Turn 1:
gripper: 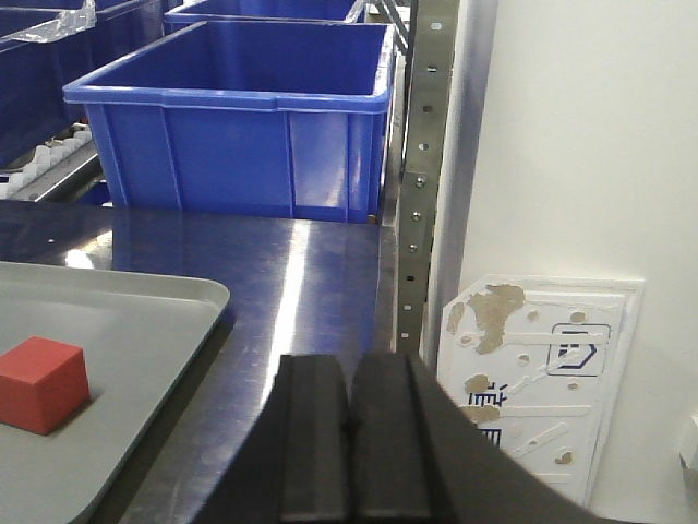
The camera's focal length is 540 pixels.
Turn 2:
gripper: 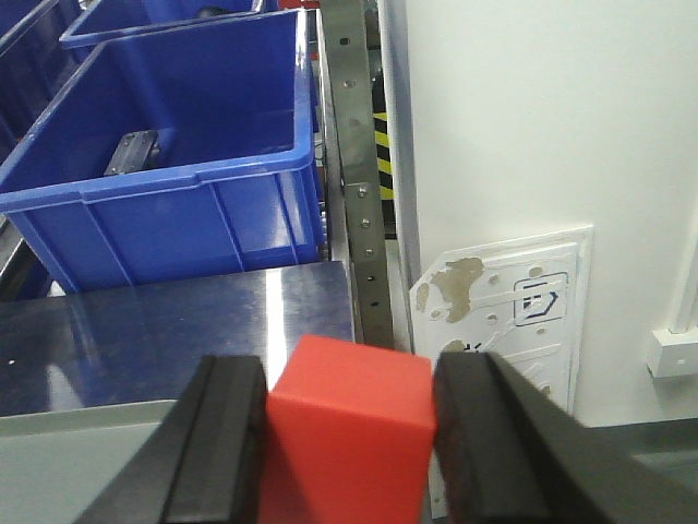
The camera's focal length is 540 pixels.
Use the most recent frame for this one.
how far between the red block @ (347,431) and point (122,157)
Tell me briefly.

Close to 844 mm.

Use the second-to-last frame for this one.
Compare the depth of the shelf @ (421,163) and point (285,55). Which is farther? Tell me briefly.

Point (285,55) is further.

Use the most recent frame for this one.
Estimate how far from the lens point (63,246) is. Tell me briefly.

About 627 mm.

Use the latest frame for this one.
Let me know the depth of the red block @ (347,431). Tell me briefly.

Around 93 mm.

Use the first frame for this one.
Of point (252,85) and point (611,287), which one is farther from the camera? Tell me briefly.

Point (252,85), by depth.

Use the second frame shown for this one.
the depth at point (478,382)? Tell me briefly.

About 95 mm.

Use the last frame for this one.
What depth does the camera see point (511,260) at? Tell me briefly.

Roughly 916 mm from the viewpoint.

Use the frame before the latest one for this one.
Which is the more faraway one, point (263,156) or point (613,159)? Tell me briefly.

Point (613,159) lies farther out.

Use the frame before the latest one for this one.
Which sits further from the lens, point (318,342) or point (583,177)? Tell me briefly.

Point (583,177) is further.

